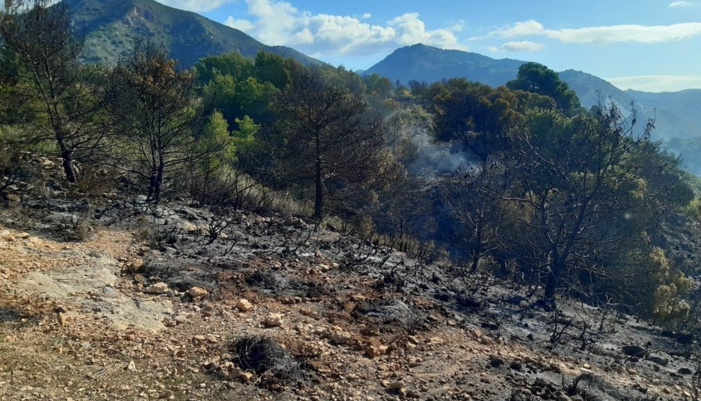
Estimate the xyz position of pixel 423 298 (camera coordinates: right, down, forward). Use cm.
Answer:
(133, 177, 780)

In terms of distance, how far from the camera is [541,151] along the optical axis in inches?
894

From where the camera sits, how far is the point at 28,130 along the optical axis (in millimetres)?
11353

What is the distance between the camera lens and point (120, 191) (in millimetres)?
12091

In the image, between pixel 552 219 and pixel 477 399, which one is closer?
pixel 477 399

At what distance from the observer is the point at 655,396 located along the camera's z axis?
510 cm

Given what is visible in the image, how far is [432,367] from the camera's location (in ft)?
16.9

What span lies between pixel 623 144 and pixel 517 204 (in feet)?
24.3

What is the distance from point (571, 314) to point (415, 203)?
15016 millimetres

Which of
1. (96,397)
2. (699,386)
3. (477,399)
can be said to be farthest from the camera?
(699,386)

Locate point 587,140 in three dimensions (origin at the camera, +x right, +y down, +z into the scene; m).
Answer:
(6.23, -1.57, 11.27)

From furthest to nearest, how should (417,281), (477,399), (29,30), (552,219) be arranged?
(552,219)
(29,30)
(417,281)
(477,399)

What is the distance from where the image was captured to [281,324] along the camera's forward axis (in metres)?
5.62

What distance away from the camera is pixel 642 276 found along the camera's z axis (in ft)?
44.7

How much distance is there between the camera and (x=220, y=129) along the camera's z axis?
20.0 m

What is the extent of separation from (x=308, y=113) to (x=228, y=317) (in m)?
11.3

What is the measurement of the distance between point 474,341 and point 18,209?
8.76 metres

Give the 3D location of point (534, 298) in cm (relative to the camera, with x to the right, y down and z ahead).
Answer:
(444, 236, 1034)

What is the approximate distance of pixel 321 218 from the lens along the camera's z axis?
15916 mm

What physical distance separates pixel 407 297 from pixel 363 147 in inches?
439

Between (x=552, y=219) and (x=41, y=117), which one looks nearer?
(x=41, y=117)

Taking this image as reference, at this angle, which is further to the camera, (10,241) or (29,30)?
(29,30)

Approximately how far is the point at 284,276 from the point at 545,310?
580cm
